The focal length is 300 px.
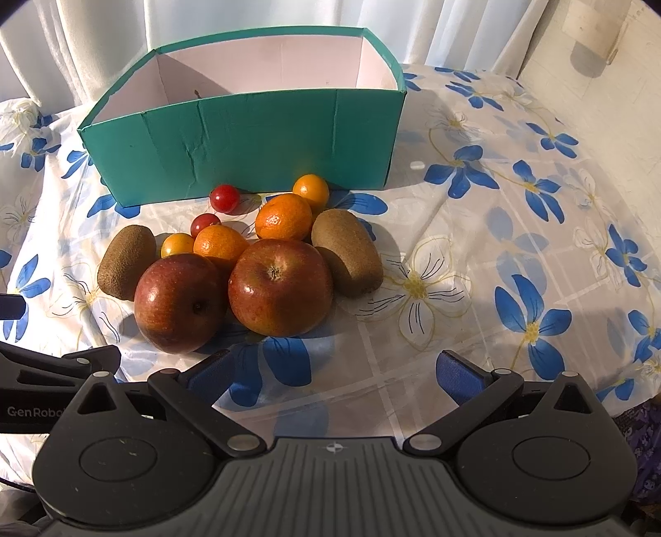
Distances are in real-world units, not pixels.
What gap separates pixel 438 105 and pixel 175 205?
37.9cm

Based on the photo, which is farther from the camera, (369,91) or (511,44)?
(511,44)

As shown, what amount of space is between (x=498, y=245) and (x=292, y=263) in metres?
0.201

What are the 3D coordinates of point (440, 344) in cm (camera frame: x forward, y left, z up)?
(21.5, -7.9, -4.8)

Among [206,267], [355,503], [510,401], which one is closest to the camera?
[355,503]

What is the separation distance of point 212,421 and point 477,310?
8.69 inches

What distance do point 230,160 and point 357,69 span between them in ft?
0.785

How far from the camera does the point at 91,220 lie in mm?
252

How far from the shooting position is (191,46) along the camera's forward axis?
27.6 centimetres

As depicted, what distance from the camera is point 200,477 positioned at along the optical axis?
1.70 inches

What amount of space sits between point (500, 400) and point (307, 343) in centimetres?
15.5

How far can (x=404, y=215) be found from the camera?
27.1 centimetres

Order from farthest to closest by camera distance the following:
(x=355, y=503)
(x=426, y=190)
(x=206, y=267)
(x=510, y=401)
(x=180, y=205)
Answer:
(x=426, y=190)
(x=180, y=205)
(x=206, y=267)
(x=510, y=401)
(x=355, y=503)

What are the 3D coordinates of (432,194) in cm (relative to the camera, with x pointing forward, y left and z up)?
(28.7, -9.8, 8.4)

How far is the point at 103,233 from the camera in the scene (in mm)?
245

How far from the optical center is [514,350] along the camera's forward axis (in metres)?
0.214

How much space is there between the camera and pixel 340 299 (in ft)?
0.744

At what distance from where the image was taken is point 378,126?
0.719 ft

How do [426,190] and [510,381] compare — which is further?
[426,190]

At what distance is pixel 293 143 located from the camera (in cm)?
22.8

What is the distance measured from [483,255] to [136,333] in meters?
0.303

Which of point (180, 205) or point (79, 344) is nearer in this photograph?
point (79, 344)

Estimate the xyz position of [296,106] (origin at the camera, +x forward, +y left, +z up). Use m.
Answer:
(0.197, 0.026, 0.124)
